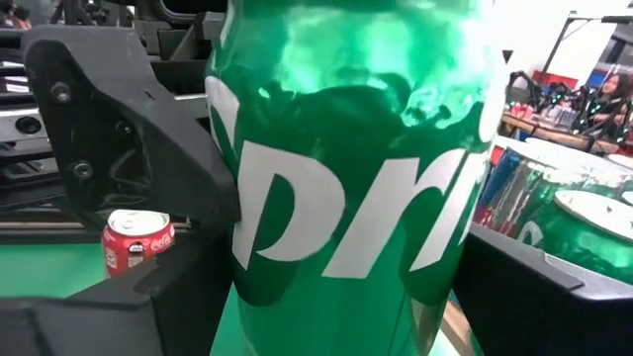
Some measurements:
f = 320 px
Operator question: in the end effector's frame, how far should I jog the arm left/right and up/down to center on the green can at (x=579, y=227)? right by 5.0 inches and down by 1.1 inches
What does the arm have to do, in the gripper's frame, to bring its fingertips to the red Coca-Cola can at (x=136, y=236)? left by 7.1 inches, down by 4.2 inches and forward by 6.6 inches
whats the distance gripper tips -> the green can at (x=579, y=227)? about 5.5 inches
